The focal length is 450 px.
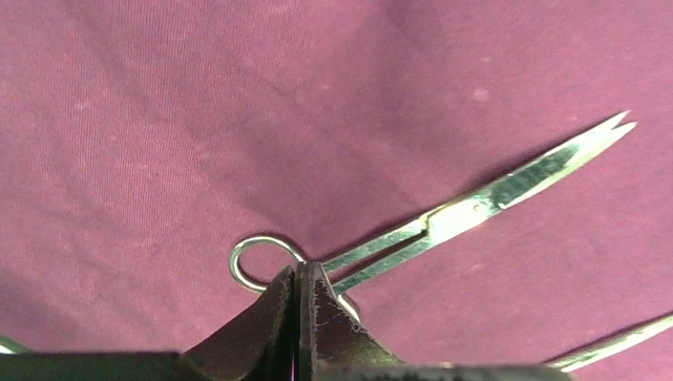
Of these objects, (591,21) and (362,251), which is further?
(362,251)

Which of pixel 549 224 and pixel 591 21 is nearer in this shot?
pixel 591 21

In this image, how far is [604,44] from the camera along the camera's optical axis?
114 millimetres

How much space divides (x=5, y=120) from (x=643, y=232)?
20.4 cm

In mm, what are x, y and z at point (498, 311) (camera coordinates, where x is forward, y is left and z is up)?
(166, -59, -44)

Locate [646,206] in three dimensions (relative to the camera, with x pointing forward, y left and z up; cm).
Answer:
(13.8, -9.4, -0.5)

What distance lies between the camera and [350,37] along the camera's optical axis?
0.117m

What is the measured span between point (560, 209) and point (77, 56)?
0.492 feet

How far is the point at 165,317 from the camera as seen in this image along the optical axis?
0.595 feet

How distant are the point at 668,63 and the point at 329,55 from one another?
3.40 inches

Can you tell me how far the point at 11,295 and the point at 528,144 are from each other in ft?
0.674

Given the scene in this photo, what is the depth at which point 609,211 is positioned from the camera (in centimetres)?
14.0

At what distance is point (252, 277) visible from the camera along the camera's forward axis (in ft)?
0.543

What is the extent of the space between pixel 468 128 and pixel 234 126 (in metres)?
0.068

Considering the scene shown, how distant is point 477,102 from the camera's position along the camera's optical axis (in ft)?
0.407

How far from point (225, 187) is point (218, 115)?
0.082 ft

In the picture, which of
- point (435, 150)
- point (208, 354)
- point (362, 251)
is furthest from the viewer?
point (362, 251)

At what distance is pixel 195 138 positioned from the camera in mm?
136

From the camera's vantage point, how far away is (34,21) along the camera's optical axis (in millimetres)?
121

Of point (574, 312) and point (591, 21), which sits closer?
point (591, 21)

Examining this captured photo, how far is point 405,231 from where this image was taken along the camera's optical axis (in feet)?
0.490

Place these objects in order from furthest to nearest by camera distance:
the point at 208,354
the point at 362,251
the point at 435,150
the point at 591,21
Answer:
the point at 362,251
the point at 435,150
the point at 591,21
the point at 208,354

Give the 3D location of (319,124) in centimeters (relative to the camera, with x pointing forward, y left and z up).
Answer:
(13.1, 0.5, 1.9)
